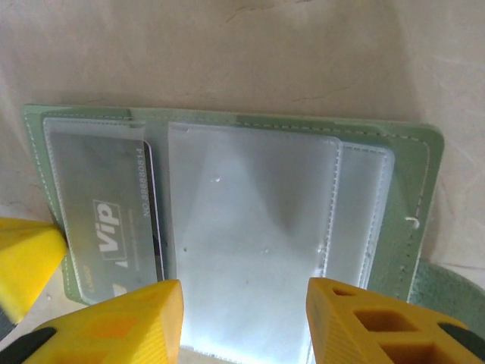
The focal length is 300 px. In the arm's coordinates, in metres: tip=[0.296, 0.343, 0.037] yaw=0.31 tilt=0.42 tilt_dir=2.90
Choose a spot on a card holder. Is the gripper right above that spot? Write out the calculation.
Card holder: pixel (410, 196)
Going straight down, the gripper lands at: (257, 274)
Error right in the picture ≈ 0.044 m
Error up in the picture ≈ 0.033 m
Picture right, in the arm's axes = (cos(yaw), sin(yaw)) = (cos(0.31), sin(0.31)) = (0.952, 0.305)
Picture up, in the arm's axes = (-sin(yaw), cos(yaw)) = (-0.305, 0.952)
Move = error right × picture right + error up × picture up = 0.044 × (0.952, 0.305) + 0.033 × (-0.305, 0.952) = (0.032, 0.045) m
Target = tip + move = (0.296, 0.343) + (0.032, 0.045) = (0.328, 0.388) m
Distance to move = √(0.032² + 0.045²) = 0.055 m
Lined up (within 0.02 m)? 0.055 ≥ 0.02, so no
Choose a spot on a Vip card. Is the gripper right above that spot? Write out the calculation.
Vip card: pixel (102, 205)
Going straight down, the gripper lands at: (257, 274)
Error right in the picture ≈ -0.068 m
Error up in the picture ≈ 0.018 m
Picture right, in the arm's axes = (cos(yaw), sin(yaw)) = (cos(0.31), sin(0.31)) = (0.952, 0.305)
Picture up, in the arm's axes = (-sin(yaw), cos(yaw)) = (-0.305, 0.952)
Move = error right × picture right + error up × picture up = -0.068 × (0.952, 0.305) + 0.018 × (-0.305, 0.952) = (-0.070, -0.004) m
Target = tip + move = (0.296, 0.343) + (-0.070, -0.004) = (0.226, 0.339) m
Distance to move = √((-0.070)² + (-0.004)²) = 0.070 m
Lined up (within 0.02 m)? 0.070 ≥ 0.02, so no
